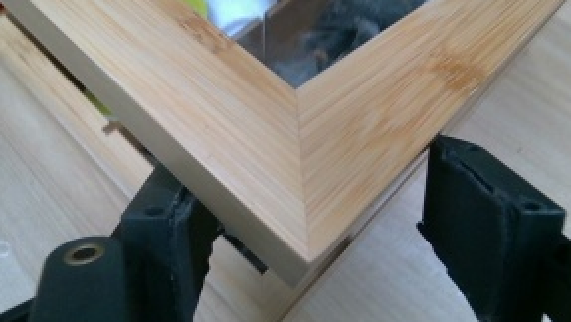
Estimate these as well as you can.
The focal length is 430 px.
Checking: how far is the spot at pixel (351, 66) from my camera right now, in centimeters? No need to be exact. Leave out the unit. 10
Checking: how far is the tea box lid at (283, 110) from my camera right now, in centimeters? No need to be exact. Leave out the unit. 9
Checking: how far is the spot at pixel (118, 62) from my camera right now, in centimeters? No need to be exact. Leave out the unit. 8
Checking: how far is the spot at pixel (454, 181) from my camera right now, in centimeters? No need to be exact. Leave out the unit. 8
Checking: how far is the spot at pixel (46, 237) from my camera right now, in centimeters? No need to be exact. Leave out the unit. 20
Checking: how far is the spot at pixel (297, 201) from my camera right now, in centimeters? No need to be exact. Leave out the unit. 7
what is distance between the spot at pixel (297, 201) and the tea box lid at (283, 110)
Answer in centimeters. No need to be exact. Leave out the unit. 2
Find the depth of the spot at pixel (18, 171). Answer in centimeters. No need to be exact. Leave out the unit. 21
